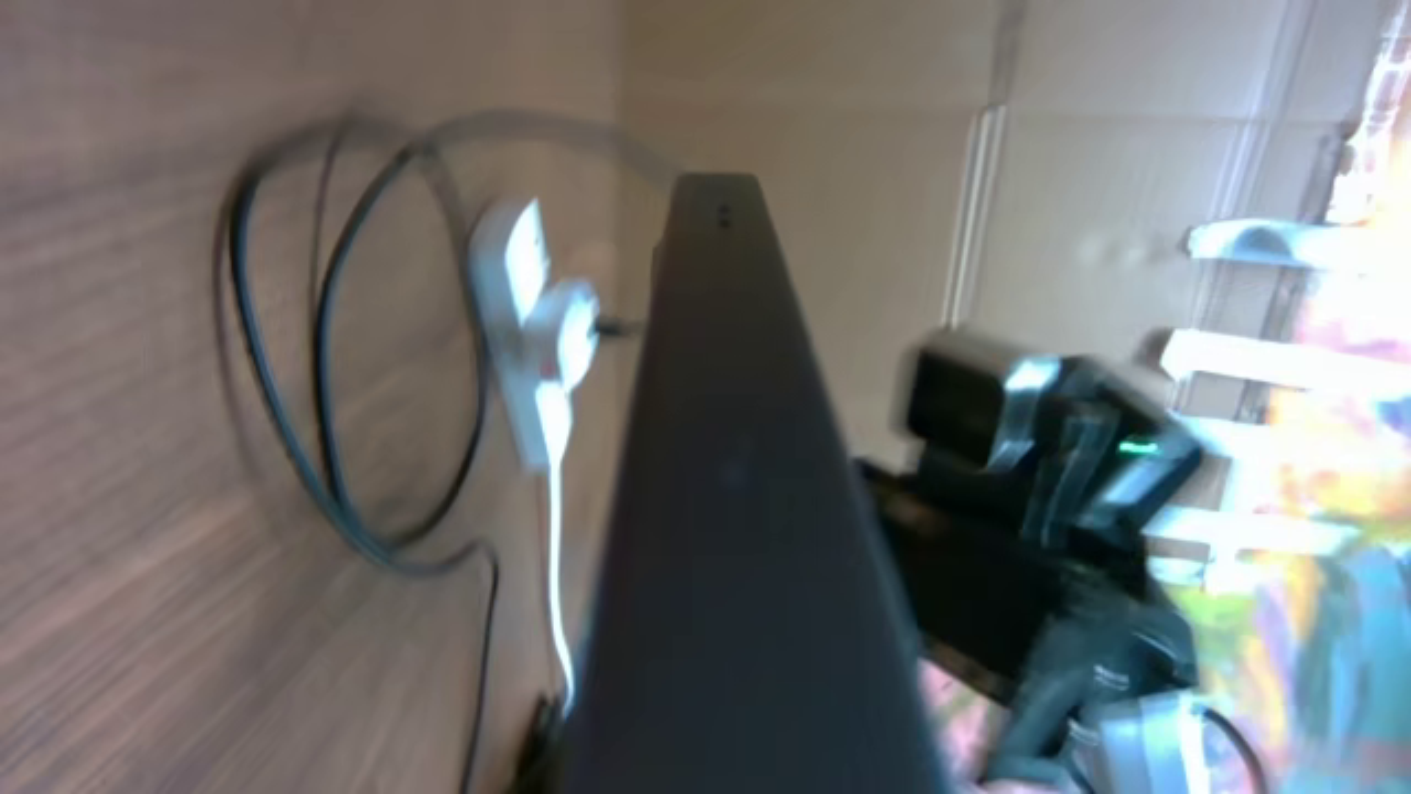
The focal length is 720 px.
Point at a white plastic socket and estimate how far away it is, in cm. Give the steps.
Position in the image: (541, 320)
Endpoints: (490, 346), (596, 315)
Apparent size = √((596 - 490)² + (346 - 315)²) = 110 px
Real size ≈ 7.1 cm
Depth = focal length × real size / apparent size = 720 × 7.1 / 110 = 46.5 cm
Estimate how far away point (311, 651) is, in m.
0.28
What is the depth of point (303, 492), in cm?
26.4
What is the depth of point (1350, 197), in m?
0.85
